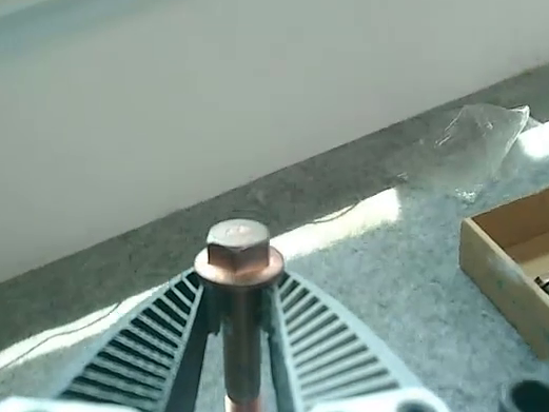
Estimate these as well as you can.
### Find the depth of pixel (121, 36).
40.3 centimetres.

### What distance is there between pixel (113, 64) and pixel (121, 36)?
Somewhere around 2.6 centimetres.

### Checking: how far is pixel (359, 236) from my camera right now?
About 43.6 centimetres from the camera.

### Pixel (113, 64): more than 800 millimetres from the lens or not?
no

